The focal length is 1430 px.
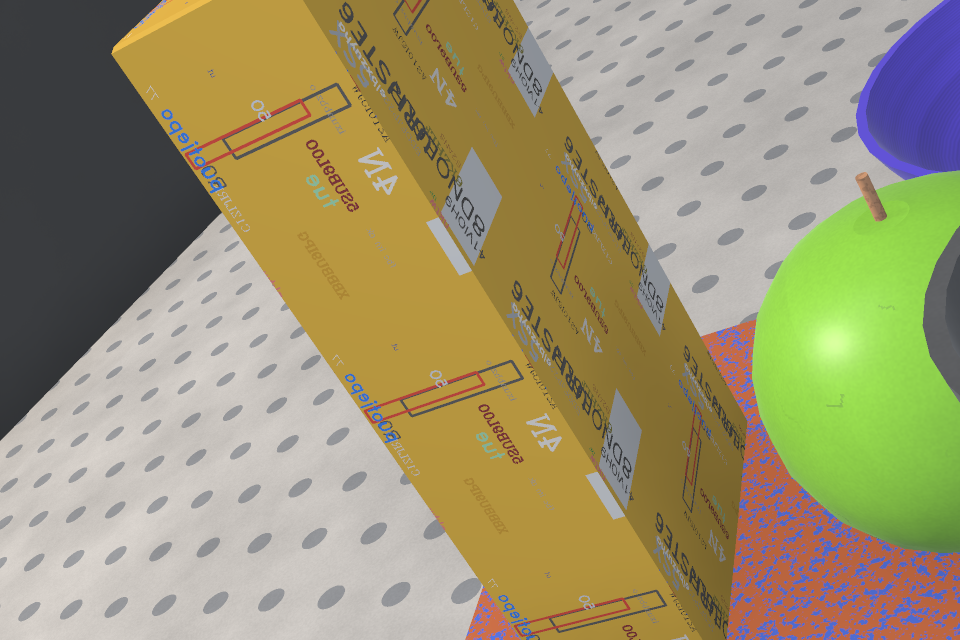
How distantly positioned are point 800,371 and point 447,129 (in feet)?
0.27

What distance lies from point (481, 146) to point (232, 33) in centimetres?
6.0

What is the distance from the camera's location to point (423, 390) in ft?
0.93

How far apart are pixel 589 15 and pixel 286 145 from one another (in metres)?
0.54

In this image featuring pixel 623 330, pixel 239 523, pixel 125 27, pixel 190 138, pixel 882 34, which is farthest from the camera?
pixel 125 27

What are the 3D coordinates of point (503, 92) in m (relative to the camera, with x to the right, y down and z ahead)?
(0.005, -0.049, 0.306)

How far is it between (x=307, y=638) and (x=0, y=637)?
0.541 ft

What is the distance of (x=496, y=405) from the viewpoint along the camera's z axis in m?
0.28

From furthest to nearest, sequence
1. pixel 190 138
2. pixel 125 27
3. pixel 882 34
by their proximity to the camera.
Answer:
pixel 125 27 → pixel 882 34 → pixel 190 138

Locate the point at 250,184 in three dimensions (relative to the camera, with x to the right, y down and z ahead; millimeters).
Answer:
(-43, -25, 264)

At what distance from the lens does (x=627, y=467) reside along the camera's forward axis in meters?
0.30

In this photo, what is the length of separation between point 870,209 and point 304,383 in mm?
320

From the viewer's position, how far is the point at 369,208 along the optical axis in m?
0.26

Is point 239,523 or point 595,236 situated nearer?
point 595,236

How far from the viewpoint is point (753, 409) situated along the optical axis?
386mm

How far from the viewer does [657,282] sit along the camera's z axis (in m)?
0.35

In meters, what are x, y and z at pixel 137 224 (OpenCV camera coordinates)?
(-0.188, -0.052, 0.782)

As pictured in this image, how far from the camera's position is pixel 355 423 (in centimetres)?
50.8

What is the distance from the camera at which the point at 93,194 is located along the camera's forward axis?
763 mm

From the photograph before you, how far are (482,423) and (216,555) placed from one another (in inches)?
8.80

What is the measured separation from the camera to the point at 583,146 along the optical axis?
0.34m

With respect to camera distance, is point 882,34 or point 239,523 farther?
point 882,34

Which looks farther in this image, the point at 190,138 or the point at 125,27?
the point at 125,27
